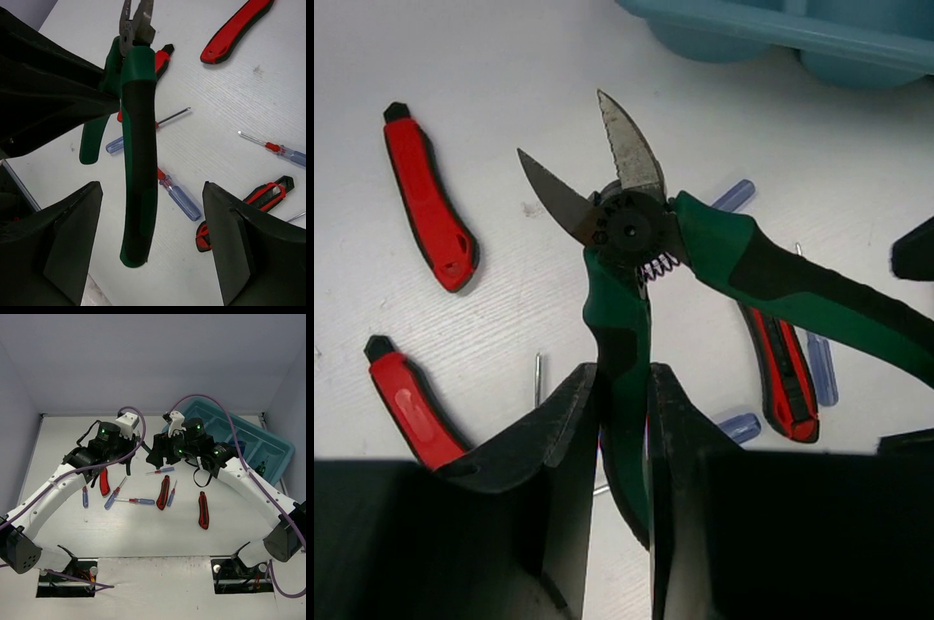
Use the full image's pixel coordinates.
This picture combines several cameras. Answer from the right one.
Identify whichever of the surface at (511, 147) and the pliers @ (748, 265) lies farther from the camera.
The surface at (511, 147) is deeper.

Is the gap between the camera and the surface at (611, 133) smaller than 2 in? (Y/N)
N

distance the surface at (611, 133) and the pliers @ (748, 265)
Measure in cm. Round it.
About 4 cm, straight-line.

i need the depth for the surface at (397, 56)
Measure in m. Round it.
Approximately 0.41 m.

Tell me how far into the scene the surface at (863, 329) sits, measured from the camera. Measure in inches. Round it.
5 in or so.

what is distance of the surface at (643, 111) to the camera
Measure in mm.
About 408 mm from the camera.

